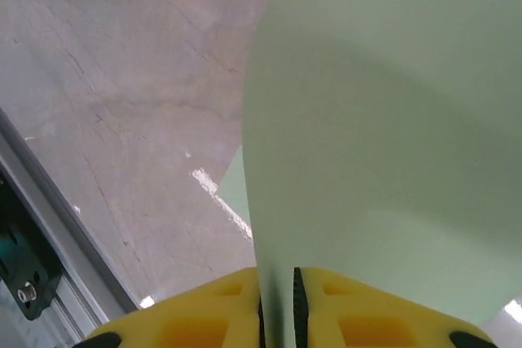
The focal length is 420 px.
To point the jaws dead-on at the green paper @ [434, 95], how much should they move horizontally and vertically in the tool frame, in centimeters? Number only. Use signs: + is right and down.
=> [4.2, -3.0]
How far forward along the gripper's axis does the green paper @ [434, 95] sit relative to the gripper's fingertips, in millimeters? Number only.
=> 40
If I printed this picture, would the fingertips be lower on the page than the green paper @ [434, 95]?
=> yes
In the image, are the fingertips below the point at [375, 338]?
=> no
